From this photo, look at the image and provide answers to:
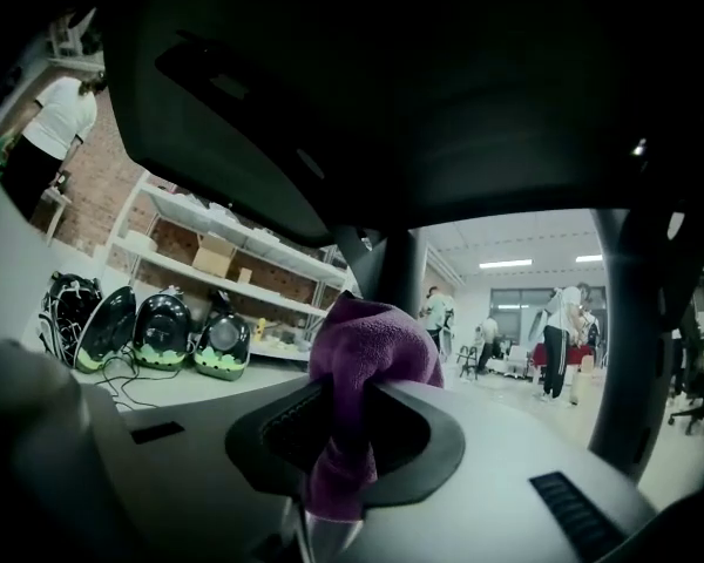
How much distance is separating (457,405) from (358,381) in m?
0.05

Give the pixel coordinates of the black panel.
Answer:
(392, 103)

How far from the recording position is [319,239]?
0.759 feet

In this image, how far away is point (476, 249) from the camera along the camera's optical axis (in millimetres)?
3682

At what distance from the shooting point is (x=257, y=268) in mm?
1871

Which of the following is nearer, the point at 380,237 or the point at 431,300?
the point at 380,237

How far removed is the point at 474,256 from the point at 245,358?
5.00 metres

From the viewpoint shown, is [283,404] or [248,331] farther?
[248,331]

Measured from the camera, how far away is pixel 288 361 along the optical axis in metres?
1.74

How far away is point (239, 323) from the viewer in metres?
1.01

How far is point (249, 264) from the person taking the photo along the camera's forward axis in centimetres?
181.4

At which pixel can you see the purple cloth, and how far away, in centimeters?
[369,355], 9.4 centimeters

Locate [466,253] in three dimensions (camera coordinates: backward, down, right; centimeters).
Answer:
(-402.6, -71.4, 289.5)

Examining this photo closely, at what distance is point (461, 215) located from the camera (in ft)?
0.39

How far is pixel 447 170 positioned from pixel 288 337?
78.39 inches

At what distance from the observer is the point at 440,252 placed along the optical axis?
14.260ft

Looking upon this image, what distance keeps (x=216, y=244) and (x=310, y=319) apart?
1.42m

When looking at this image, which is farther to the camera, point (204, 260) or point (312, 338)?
point (312, 338)

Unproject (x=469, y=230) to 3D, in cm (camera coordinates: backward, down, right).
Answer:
(-320.6, -106.7, 242.7)
